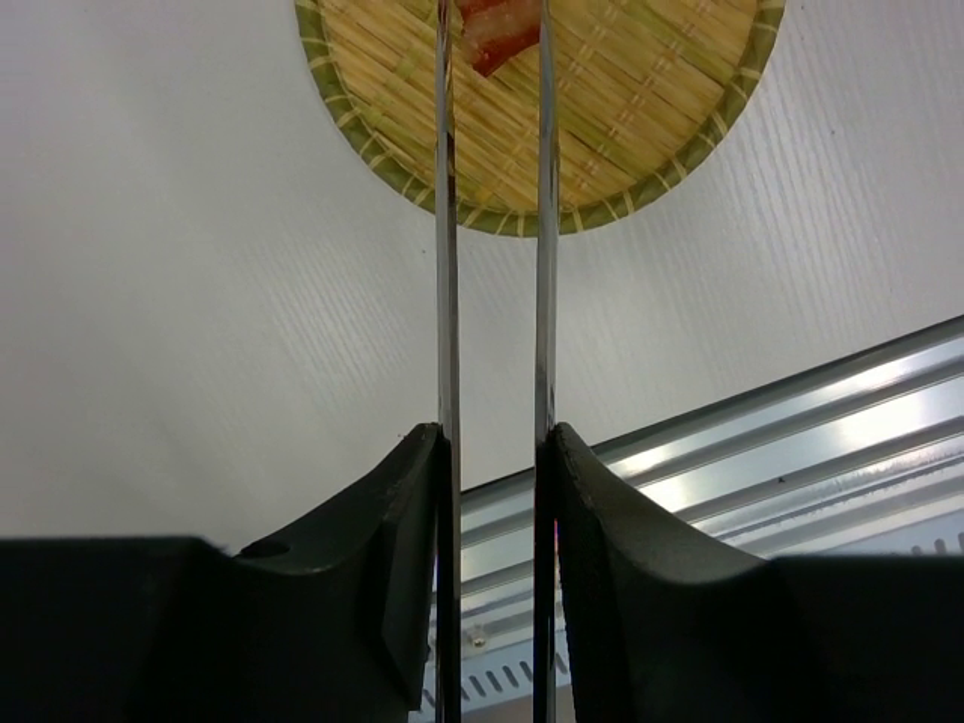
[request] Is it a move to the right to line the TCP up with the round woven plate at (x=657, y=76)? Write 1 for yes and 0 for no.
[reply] 1
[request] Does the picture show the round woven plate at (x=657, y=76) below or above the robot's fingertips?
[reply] Above.
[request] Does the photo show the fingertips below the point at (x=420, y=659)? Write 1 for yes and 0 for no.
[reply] 0.
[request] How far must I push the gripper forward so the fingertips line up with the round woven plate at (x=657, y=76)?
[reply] 0.148 m.
